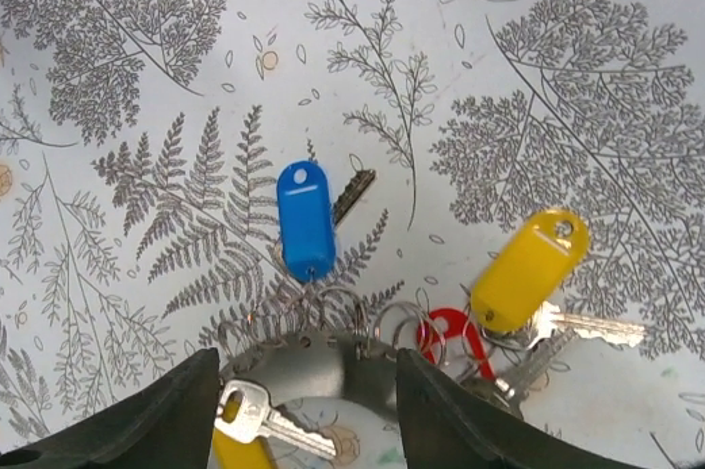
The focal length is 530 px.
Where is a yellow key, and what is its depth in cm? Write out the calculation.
Location: (551, 241)
Edges: (483, 326), (574, 214)
Size in pixels = √((574 − 483)² + (326 − 214)²) = 144 px
Real size ≈ 5.0 cm
Depth = focal length × real size / size in pixels = 530 × 5.0 / 144 = 18.4 cm
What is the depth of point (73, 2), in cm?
25.5
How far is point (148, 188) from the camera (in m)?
0.24
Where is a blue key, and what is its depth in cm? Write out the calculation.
Location: (302, 185)
Edges: (300, 161), (312, 279)
Size in pixels = √((312 − 300)² + (279 − 161)²) = 119 px
Real size ≈ 4.8 cm
Depth = focal length × real size / size in pixels = 530 × 4.8 / 119 = 21.4 cm
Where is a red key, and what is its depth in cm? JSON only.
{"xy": [459, 322], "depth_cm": 19.7}
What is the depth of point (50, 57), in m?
0.26
